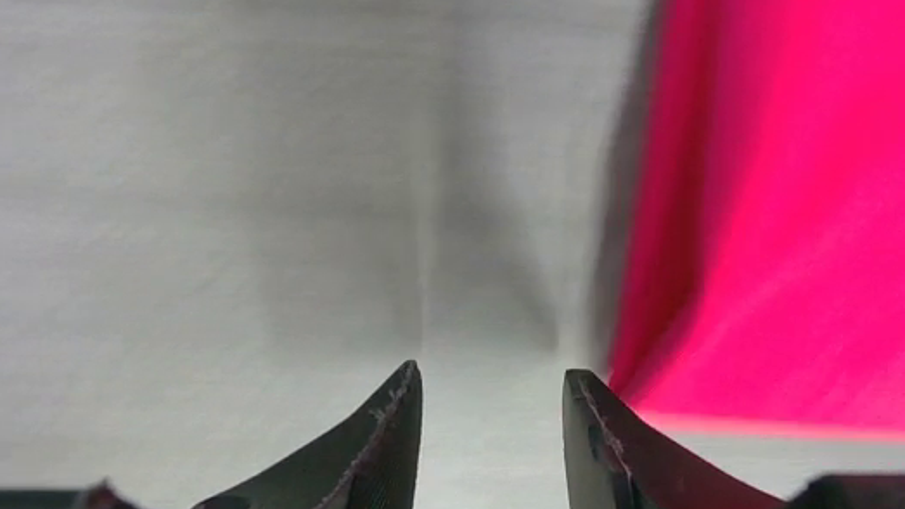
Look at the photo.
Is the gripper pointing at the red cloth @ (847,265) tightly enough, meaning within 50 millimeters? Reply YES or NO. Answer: NO
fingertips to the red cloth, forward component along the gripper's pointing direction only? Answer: 20 millimeters
